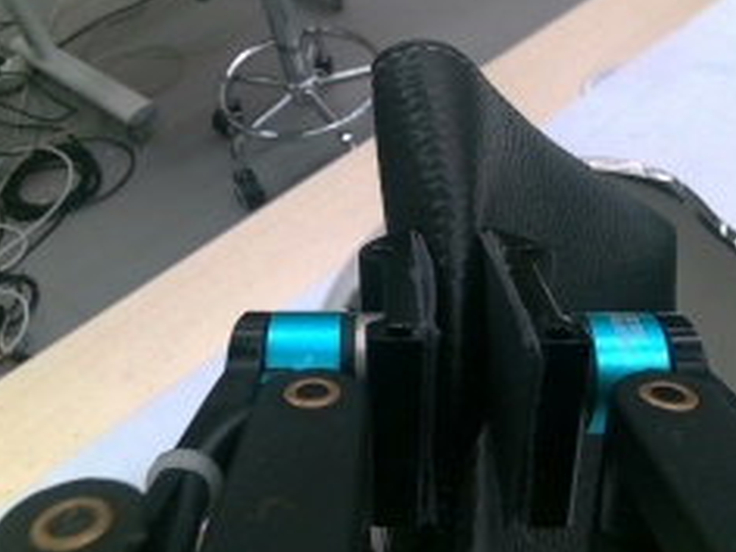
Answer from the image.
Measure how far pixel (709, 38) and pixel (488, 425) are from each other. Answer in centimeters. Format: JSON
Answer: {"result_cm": 36.0}
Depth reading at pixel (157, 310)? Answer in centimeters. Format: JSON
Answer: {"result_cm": 33.2}
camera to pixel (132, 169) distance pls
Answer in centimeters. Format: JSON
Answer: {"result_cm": 135.6}
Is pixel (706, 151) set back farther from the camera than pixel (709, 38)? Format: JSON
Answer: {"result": false}
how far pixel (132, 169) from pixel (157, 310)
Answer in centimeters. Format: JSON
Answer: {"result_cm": 110.9}
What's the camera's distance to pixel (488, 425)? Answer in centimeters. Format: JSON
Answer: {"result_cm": 9.7}
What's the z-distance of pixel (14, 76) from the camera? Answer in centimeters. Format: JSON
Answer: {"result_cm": 159.0}
